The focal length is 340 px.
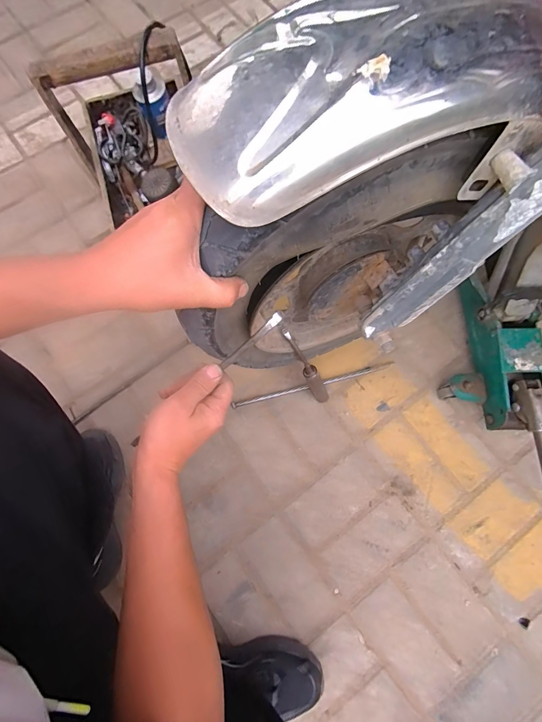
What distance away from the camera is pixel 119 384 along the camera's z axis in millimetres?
683

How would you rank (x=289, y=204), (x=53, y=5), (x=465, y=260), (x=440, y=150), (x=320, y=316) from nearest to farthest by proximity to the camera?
(x=289, y=204), (x=440, y=150), (x=465, y=260), (x=320, y=316), (x=53, y=5)

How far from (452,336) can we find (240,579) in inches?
24.40

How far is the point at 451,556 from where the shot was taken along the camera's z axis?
1.890ft

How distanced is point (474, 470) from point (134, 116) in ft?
3.405

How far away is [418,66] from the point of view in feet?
0.572

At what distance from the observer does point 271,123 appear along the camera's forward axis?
18.3 centimetres

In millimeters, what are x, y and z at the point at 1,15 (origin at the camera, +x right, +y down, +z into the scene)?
(-750, -959, 985)

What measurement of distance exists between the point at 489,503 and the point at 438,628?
0.756 ft

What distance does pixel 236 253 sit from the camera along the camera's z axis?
0.254 meters

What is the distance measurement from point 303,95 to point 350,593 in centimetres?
67.8

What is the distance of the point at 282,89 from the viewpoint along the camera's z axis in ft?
0.593

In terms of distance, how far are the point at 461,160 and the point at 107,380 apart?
2.192 ft

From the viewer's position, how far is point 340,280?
1.141 feet

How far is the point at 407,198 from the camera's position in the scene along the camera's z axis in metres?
0.248

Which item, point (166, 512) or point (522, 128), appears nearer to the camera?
point (522, 128)

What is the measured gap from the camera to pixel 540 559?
0.570 meters

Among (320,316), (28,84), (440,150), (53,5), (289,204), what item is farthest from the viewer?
(53,5)

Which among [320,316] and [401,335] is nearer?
[320,316]

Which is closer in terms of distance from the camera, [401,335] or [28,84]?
[401,335]

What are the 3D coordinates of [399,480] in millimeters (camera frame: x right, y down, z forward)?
(240, 226, 619)

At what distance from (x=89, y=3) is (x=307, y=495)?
1.435 meters

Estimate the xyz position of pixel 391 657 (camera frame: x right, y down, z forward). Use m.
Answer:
(0.203, 0.500, 0.544)
